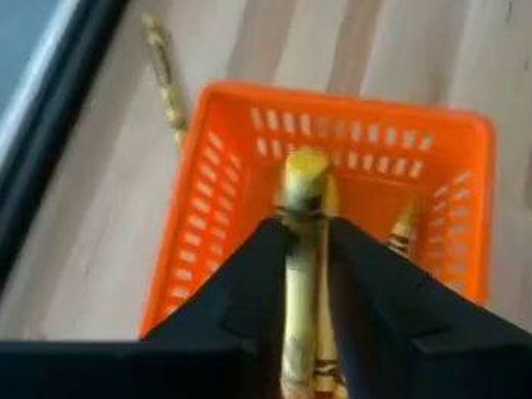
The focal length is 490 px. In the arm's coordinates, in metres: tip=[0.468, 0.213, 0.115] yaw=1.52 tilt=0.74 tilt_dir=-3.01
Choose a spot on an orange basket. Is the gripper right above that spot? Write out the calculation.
Orange basket: at (215, 161)
Where the gripper would land: (331, 298)
Gap right in the image ≈ -0.046 m
Gap up in the image ≈ 0.055 m
Image right, in the arm's axes = (cos(yaw), sin(yaw)) = (cos(1.52), sin(1.52)) = (0.051, 0.999)
Image up, in the arm's axes = (-sin(yaw), cos(yaw)) = (-0.999, 0.051)
Move = gap right * image right + gap up * image up = -0.046 * (0.051, 0.999) + 0.055 * (-0.999, 0.051) = (-0.057, -0.043) m
New position = tip + move = (0.468, 0.213) + (-0.057, -0.043) = (0.411, 0.170) m
Distance to move = sqrt((-0.057)^2 + (-0.043)^2) = 0.071 m
Lined up (within 0.02 m)? 0.071 >= 0.02, so no
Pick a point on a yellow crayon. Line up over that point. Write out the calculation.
Yellow crayon: at (303, 245)
Where the gripper would land: (331, 298)
Gap right in the image ≈ -0.001 m
Gap up in the image ≈ -0.001 m
Image right, in the arm's axes = (cos(yaw), sin(yaw)) = (cos(1.52), sin(1.52)) = (0.051, 0.999)
Image up, in the arm's axes = (-sin(yaw), cos(yaw)) = (-0.999, 0.051)
Move = gap right * image right + gap up * image up = -0.001 * (0.051, 0.999) + (-0.001) * (-0.999, 0.051) = (0.001, -0.001) m
New position = tip + move = (0.468, 0.213) + (0.001, -0.001) = (0.469, 0.212) m
Distance to move = sqrt(0.001^2 + (-0.001)^2) = 0.001 m
Lined up to begin with (within 0.02 m)? 0.001 < 0.02, so yes
